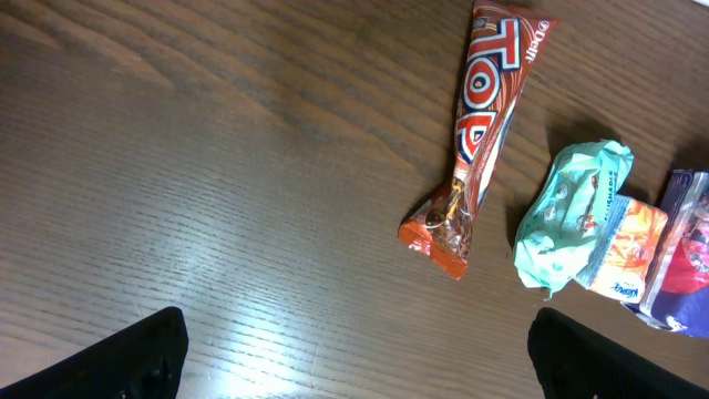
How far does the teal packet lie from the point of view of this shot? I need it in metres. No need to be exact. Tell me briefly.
0.24 m or so.
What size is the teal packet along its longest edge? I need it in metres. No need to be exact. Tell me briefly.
Somewhere around 0.11 m.
